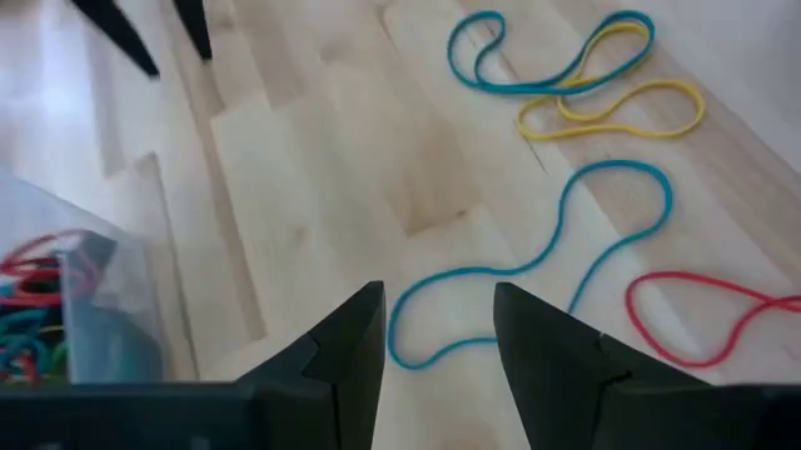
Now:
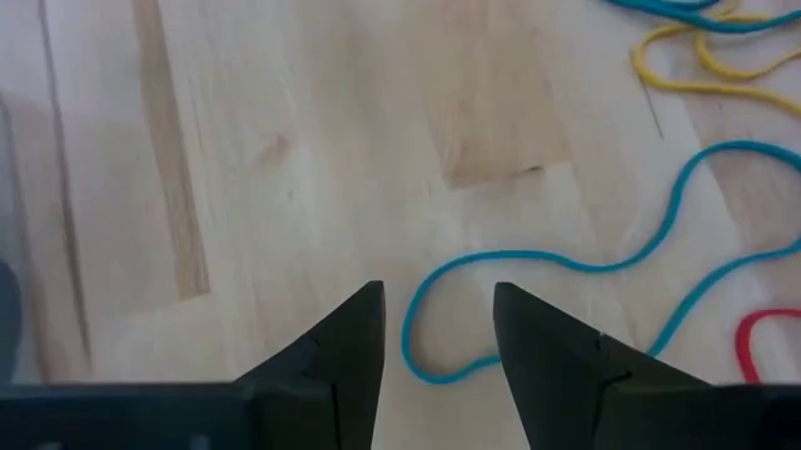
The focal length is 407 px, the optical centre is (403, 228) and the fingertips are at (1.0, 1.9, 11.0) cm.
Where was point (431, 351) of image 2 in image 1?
[407, 345]
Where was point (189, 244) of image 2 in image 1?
[252, 306]
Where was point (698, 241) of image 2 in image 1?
[584, 236]
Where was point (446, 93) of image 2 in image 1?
[396, 175]
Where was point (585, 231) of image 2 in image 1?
[502, 247]
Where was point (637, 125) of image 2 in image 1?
[527, 168]
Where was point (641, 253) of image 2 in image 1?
[544, 253]
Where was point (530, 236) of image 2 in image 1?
[464, 258]
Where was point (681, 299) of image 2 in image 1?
[579, 279]
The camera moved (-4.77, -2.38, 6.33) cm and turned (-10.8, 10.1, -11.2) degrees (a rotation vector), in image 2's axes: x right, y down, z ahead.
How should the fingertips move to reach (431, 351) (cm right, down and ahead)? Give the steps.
In image 1: (407, 345)
Lens distortion: small
Corrected for the turn = (407, 345) rotated by (10.8, -10.1, 11.2) degrees = (321, 259)
Disparity in x = 321 - 431 = -110 px
Pixels from centre = 321 - 403 = -82 px
Depth = (focal length * move right - pixels from centre * move ahead) / disparity = (407 * (-4.77) - (-82) * 6.33) / (-110) = (-1941.39 - (-519.06)) / (-110) = -1422.33 / (-110) = 12.9 cm
Right of the camera = (x - centre x) * depth / focal length = (431 - 403) * 12.9 / 407 = 0.9 cm
Down from the camera = (y - centre y) * depth / focal length = (351 - 228) * 12.9 / 407 = 3.9 cm
Offset = (right, down, depth) - fingertips = (0.9, 3.9, 12.9) - (1.0, 1.9, 11.0) = (-0.1, 2.0, 1.9) cm
Between the fingers? no
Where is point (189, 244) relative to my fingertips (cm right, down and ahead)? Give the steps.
In image 1: (252, 306)
Lens distortion: small
Corrected for the turn = (252, 306) rotated by (10.8, -10.1, 11.2) degrees = (160, 192)
Disparity in y = 192 - 244 = -52 px
Pixels from centre = 192 - 228 = -36 px
Depth = (focal length * move down - pixels from centre * move ahead) / disparity = (407 * (-2.38) - (-36) * 6.33) / (-52) = (-968.66 - (-227.88)) / (-52) = -740.78 / (-52) = 14.2 cm
Right of the camera = (x - centre x) * depth / focal length = (189 - 403) * 14.2 / 407 = -7.5 cm
Down from the camera = (y - centre y) * depth / focal length = (244 - 228) * 14.2 / 407 = 0.6 cm
Offset = (right, down, depth) - fingertips = (-7.5, 0.6, 14.2) - (1.0, 1.9, 11.0) = (-8.5, -1.3, 3.2) cm
Between the fingers? no
